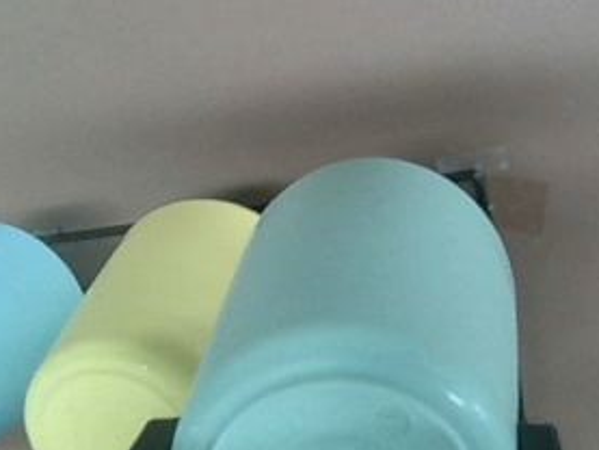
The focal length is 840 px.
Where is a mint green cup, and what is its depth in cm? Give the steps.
Location: (347, 399)
Edge pixels: (189, 401), (517, 401)
Apparent size = 517 - 189 = 328 px
True size ~ 5.4 cm
Depth = focal length * true size / apparent size = 840 * 5.4 / 328 = 13.8 cm
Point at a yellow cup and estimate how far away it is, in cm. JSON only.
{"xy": [141, 342], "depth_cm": 23.1}
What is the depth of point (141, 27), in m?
0.366
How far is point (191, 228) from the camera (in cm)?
27.9
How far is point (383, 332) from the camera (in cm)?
13.3
